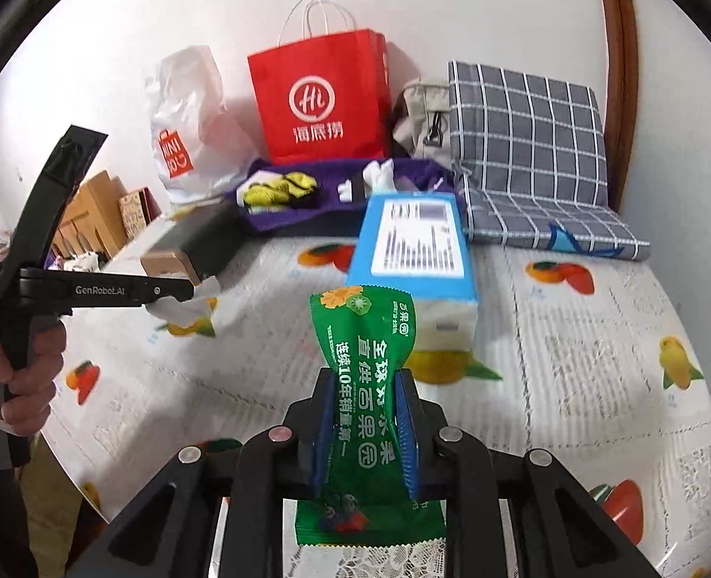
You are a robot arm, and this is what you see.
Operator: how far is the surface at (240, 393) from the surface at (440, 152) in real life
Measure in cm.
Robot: Around 44.7 centimetres
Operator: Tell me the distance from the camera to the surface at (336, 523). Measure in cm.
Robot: Around 8.4 centimetres
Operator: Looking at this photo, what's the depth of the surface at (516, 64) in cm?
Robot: Around 39.6 centimetres
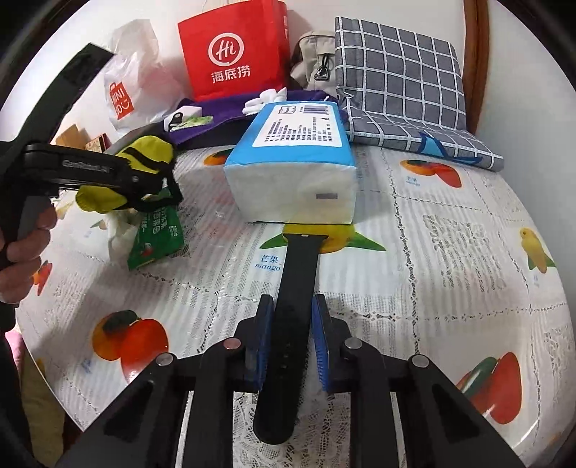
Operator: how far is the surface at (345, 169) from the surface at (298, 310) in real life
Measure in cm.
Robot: Around 9.0 centimetres
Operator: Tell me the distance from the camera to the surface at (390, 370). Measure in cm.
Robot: Around 6.2 centimetres
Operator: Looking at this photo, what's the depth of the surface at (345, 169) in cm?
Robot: Around 13.2 centimetres
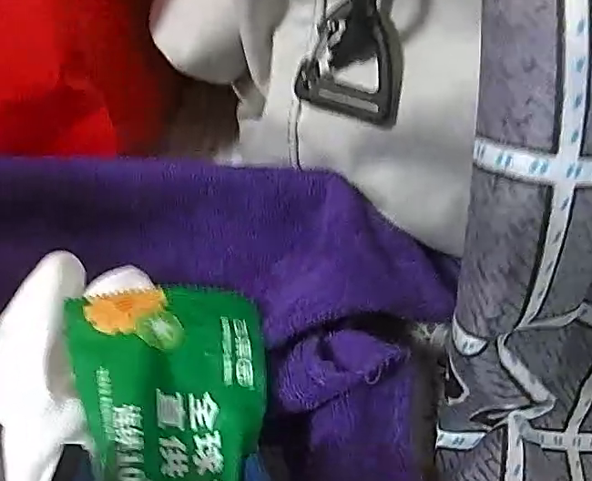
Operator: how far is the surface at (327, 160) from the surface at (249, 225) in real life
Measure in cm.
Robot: Around 3.5 centimetres
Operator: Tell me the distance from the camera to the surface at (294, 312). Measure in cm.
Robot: Around 16.1 centimetres
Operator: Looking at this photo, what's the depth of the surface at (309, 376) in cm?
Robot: Around 14.8 centimetres
